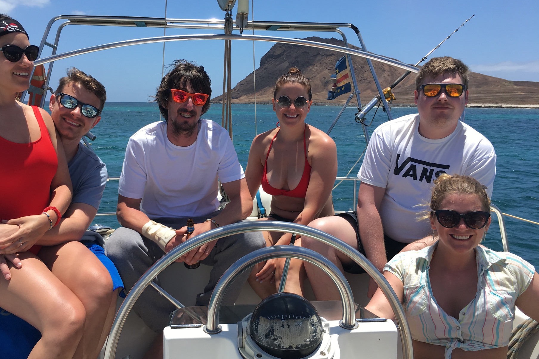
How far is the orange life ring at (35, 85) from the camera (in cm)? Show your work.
Edge pixels: (42, 64), (32, 105)
True size ≈ 23.5 cm
Size in the image = √((42 - 32)² + (105 - 64)²) = 42 px
Focal length ≈ 420 px
Distance from the camera = focal length × true size / size in the image = 420 × 23.5 / 42 = 235.0 cm
